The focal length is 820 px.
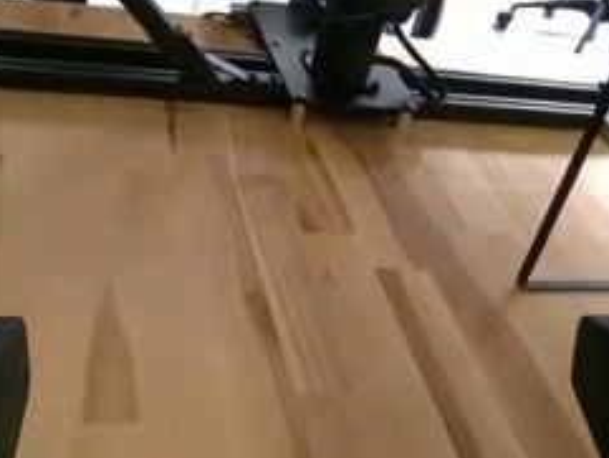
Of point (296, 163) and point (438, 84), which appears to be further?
point (438, 84)

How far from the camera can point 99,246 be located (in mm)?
553

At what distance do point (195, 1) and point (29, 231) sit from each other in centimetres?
259.2

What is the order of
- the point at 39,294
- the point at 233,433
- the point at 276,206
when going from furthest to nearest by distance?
1. the point at 276,206
2. the point at 39,294
3. the point at 233,433

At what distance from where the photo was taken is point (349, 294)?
0.580m

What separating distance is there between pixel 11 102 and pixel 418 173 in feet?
1.159

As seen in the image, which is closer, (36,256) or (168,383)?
(168,383)

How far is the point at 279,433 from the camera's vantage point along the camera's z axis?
0.469 metres

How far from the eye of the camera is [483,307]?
0.603m

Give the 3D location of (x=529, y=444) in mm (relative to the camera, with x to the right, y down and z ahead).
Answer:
(135, 130, 511)

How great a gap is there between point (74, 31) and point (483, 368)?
499 mm

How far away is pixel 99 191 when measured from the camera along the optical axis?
600 millimetres

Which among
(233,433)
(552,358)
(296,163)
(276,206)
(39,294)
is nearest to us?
(233,433)

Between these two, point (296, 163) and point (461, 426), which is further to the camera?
point (296, 163)

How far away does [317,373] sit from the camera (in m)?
0.513

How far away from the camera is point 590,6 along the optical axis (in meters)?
3.503

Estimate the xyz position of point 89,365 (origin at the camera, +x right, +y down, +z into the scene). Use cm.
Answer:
(-12.6, 7.9, 47.1)

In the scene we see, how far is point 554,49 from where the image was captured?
3319 millimetres

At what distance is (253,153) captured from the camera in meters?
0.688

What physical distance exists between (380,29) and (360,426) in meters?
0.390

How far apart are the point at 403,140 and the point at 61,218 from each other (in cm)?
33.7

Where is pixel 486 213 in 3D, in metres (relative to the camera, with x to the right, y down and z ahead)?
(0.152, -0.013, 0.704)

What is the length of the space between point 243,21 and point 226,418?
0.524m
